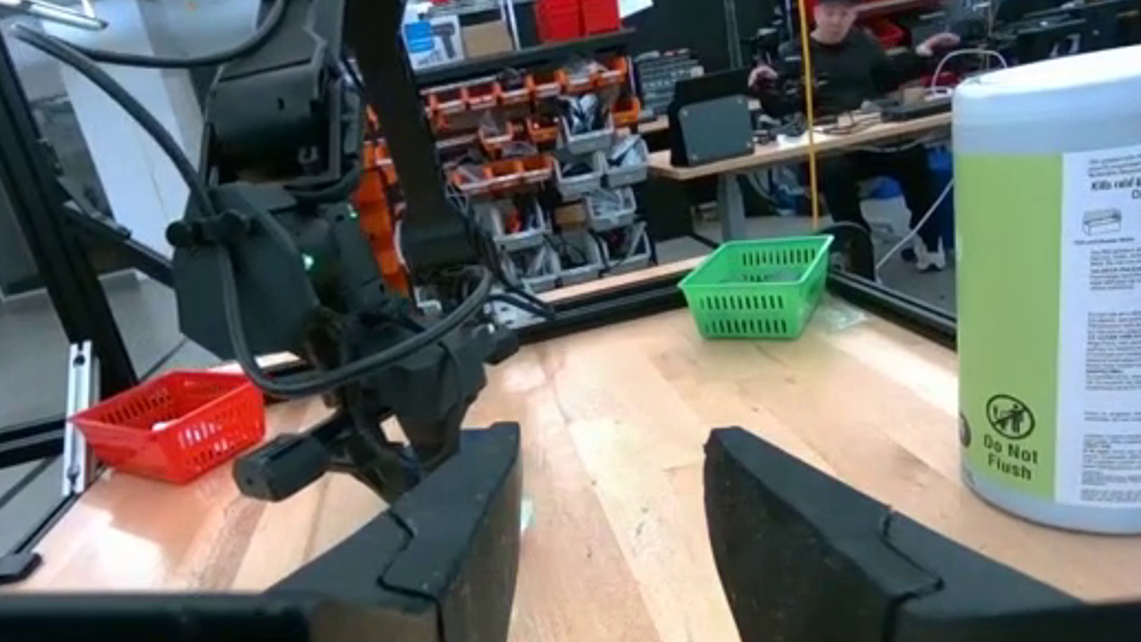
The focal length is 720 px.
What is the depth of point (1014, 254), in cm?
31.8
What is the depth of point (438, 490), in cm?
8.1
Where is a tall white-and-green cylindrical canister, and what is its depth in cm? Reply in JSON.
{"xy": [1097, 135], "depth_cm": 28.3}
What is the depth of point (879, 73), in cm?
287.2
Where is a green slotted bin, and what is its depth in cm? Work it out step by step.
Pixel: (753, 287)
Opposite edges: (680, 287), (824, 287)
Apparent span = 824 - 680 = 144 px
Physical span ≈ 13.3 cm
Distance = focal length × physical span / apparent span = 720 × 13.3 / 144 = 66.5 cm
